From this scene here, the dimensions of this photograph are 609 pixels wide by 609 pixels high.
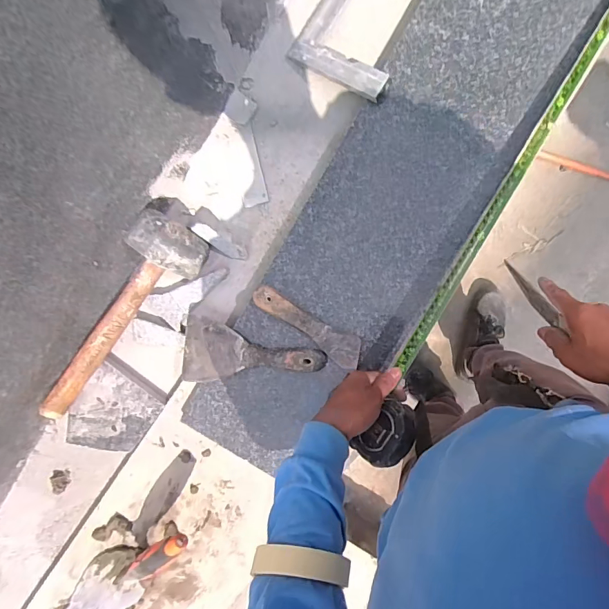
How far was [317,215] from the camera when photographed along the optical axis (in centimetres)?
59.8

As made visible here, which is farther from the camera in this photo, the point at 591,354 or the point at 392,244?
the point at 392,244

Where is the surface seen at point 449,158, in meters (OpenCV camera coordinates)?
(0.203, -0.197, 0.568)

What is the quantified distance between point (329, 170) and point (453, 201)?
178mm

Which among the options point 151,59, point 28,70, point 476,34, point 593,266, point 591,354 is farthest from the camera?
point 593,266

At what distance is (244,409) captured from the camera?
59.6cm

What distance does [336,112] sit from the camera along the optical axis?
25.48 inches

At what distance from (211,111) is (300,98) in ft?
0.42

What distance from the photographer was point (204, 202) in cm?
67.5

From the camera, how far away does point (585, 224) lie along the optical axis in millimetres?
1210

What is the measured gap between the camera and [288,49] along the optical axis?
661 mm

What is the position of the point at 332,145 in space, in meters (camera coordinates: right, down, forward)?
(0.049, -0.230, 0.646)

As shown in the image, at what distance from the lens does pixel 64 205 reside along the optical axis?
1.684ft

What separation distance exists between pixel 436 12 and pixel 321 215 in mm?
313

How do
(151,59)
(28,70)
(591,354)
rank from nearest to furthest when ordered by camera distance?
1. (591,354)
2. (28,70)
3. (151,59)

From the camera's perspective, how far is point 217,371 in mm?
601

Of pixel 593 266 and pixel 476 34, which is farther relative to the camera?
pixel 593 266

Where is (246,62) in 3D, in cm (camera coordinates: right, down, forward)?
(-7.2, -33.7, 65.8)

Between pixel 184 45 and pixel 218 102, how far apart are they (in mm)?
103

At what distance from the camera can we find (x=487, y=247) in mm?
1272

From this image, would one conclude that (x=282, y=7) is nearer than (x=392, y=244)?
No

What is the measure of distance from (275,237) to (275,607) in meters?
0.48

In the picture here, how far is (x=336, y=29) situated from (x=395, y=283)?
0.38 meters
